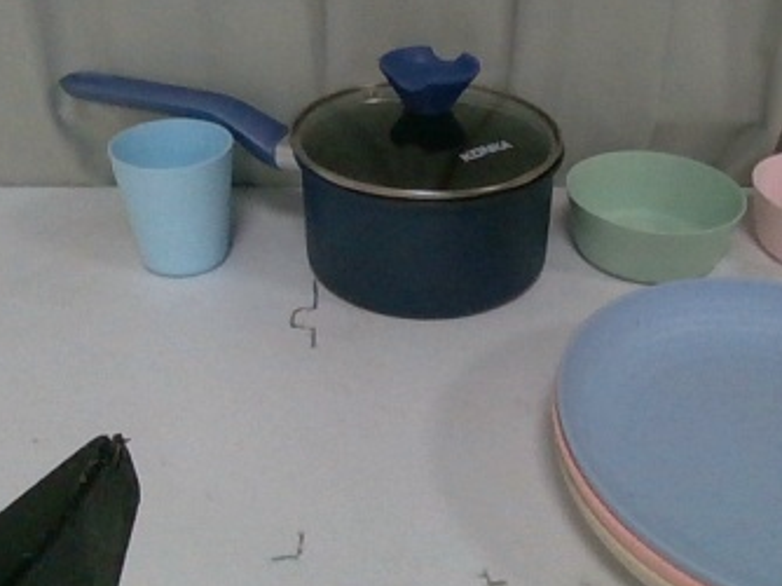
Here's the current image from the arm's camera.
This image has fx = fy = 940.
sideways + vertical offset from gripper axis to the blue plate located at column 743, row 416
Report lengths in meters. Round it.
Right: 0.16 meters / down: 0.25 meters
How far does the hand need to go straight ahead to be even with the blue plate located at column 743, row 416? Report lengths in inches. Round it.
Approximately 12 inches
